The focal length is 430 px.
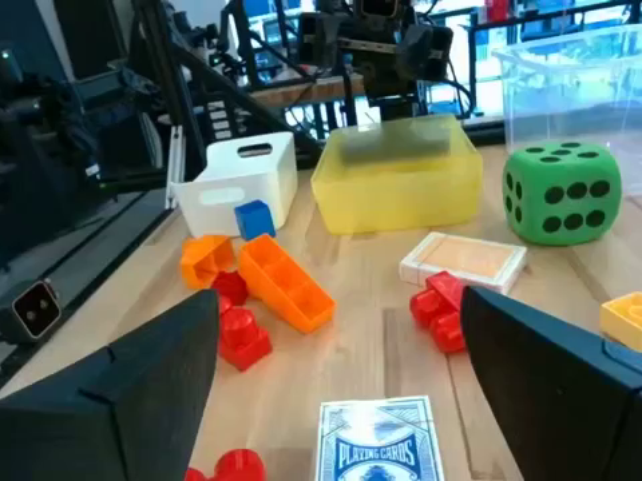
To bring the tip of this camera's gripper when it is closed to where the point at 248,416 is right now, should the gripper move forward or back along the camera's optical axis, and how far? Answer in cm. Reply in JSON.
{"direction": "forward", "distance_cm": 18.2}

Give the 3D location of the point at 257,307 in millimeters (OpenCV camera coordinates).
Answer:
(-59, 62, 401)

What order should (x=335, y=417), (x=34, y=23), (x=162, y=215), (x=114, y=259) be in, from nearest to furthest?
(x=335, y=417) < (x=114, y=259) < (x=162, y=215) < (x=34, y=23)

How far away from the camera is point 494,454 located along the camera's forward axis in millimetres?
240

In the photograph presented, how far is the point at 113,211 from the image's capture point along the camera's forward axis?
3.451 meters

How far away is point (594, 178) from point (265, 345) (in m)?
0.312

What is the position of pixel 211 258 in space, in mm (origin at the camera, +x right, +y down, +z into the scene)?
(-116, 19, 460)

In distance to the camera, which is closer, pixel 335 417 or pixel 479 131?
pixel 335 417

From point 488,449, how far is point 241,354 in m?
0.175

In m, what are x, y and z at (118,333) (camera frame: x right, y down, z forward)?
(-0.190, 0.087, 0.402)

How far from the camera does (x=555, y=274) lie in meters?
0.376

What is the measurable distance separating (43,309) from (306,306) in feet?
0.842

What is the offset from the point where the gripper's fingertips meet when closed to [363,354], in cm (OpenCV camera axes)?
(2.4, 6.7, 21.7)

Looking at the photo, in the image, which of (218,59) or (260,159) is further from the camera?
(218,59)

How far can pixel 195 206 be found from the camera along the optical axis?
0.529 metres

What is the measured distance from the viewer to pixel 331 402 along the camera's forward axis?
0.268 metres

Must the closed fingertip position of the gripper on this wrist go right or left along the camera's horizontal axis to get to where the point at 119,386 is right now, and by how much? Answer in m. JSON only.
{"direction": "left", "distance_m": 0.036}

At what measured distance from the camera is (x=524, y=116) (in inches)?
19.81

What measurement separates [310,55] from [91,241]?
290.0 cm

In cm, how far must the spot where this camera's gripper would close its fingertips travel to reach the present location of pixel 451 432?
18.9

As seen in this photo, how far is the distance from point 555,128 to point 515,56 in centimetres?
10.1

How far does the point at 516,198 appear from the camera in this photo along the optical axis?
424 mm

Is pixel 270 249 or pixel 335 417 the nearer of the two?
pixel 335 417

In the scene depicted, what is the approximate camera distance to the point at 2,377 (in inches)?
14.45

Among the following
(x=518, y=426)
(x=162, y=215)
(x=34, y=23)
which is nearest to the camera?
(x=518, y=426)

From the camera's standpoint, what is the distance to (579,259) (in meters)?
0.388

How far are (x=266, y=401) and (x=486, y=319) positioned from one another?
238 millimetres
